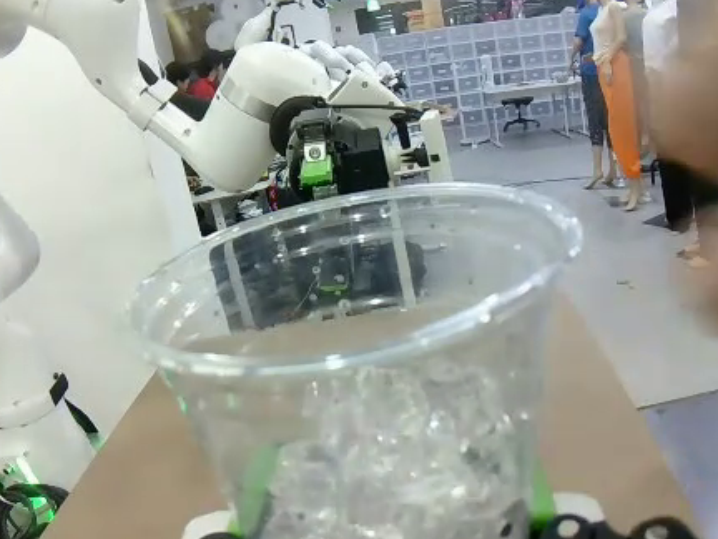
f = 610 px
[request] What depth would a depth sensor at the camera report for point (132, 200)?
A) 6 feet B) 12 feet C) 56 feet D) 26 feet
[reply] A) 6 feet
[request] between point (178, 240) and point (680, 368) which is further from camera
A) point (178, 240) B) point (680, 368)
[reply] B) point (680, 368)
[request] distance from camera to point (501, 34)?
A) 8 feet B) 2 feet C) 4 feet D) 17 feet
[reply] D) 17 feet
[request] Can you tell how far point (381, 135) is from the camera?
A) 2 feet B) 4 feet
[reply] A) 2 feet
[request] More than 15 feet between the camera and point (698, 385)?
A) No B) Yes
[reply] A) No
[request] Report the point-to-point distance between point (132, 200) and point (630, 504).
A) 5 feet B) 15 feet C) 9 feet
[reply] A) 5 feet
